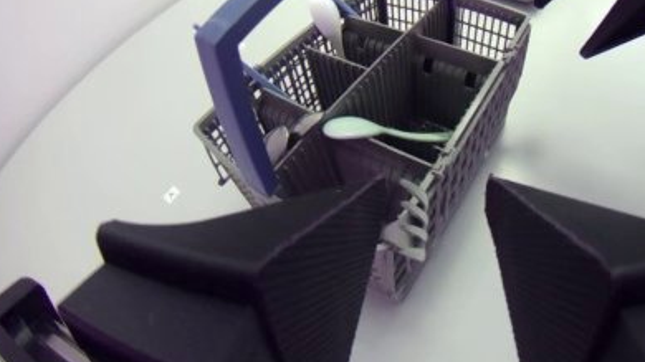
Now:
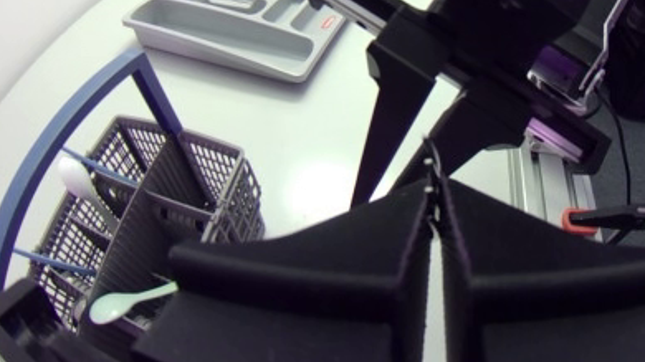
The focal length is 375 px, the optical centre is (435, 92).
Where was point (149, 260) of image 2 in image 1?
[400, 103]
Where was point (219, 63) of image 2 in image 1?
out of view
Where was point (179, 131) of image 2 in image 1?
out of view
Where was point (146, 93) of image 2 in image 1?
out of view
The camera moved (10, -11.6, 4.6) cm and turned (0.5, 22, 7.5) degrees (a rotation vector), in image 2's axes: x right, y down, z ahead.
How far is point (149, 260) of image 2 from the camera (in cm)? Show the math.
Same point in image 1: (400, 103)
Lens distortion: too large to triangulate
Estimated depth ≈ 21.9 cm
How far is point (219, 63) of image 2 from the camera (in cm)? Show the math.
Same point in image 1: out of view, so can't triangulate
Estimated depth ≈ 48.7 cm
